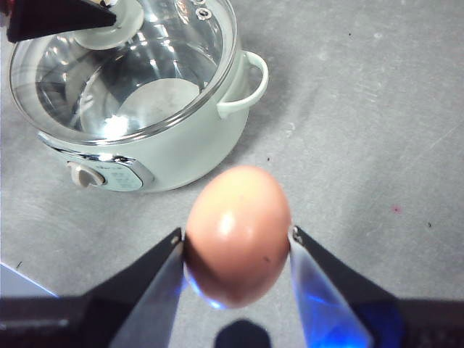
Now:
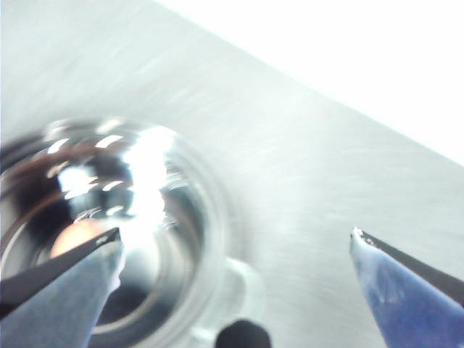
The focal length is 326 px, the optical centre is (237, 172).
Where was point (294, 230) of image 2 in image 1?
[325, 60]
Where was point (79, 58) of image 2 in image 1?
out of view
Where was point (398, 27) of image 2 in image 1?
out of view
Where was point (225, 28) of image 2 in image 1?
out of view
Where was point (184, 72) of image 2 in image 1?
out of view
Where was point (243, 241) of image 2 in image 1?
[272, 78]
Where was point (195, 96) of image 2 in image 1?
out of view
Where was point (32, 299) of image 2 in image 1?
on the gripper
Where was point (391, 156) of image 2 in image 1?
out of view
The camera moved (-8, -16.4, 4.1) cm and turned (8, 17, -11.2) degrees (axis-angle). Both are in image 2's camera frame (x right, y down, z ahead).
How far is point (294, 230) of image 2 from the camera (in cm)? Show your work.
Same point in image 1: (325, 60)
Lens distortion: small
With the camera's turn undone = (325, 60) rotated by (-8, -17, 11.2) degrees = (240, 121)
Shift in y = 121 − 230 = -109 px
Pixels from centre = 121 − 172 = -51 px
Depth = (focal length × move down − pixels from centre × move ahead) ÷ shift = (326 × (-16.4) − (-51) × 4.1) ÷ (-109) = (-5346.4 − (-209.1)) ÷ (-109) = -5137.3 ÷ (-109) = 47.1 cm
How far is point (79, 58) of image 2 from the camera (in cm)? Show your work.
Same point in image 1: out of view, so can't triangulate
Depth by eye ≈ 53.4 cm
